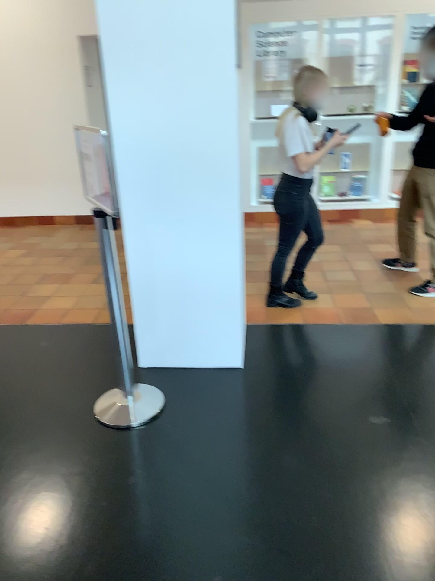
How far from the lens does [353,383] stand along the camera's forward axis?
8.55 feet

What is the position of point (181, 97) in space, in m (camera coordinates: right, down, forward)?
(-0.17, -0.87, 2.25)

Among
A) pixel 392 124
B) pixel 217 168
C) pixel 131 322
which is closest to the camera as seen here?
pixel 217 168

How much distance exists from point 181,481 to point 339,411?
2.88ft

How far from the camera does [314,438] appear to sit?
2.21 m

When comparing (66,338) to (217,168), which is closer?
(217,168)

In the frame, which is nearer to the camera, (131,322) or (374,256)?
(131,322)

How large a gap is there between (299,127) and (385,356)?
1.47 m

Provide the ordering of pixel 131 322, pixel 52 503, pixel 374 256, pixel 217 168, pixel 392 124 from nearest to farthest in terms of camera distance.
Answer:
1. pixel 52 503
2. pixel 217 168
3. pixel 131 322
4. pixel 392 124
5. pixel 374 256

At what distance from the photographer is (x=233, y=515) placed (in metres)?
1.82

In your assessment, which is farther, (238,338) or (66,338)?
(66,338)

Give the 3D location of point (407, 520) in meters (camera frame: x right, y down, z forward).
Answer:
(0.71, 0.87, 1.78)

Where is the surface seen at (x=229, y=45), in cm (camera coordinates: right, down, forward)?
(6, -107, 216)

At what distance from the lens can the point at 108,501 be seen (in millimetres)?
1904

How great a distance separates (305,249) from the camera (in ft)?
10.9

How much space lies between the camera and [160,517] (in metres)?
1.82

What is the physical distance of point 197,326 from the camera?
2.70m

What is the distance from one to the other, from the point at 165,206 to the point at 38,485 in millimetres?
1402

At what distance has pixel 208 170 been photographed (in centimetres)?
237

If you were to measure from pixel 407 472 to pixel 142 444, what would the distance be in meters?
1.15

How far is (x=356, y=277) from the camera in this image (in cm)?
403

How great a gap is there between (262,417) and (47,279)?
271cm

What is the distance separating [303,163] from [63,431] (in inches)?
80.5
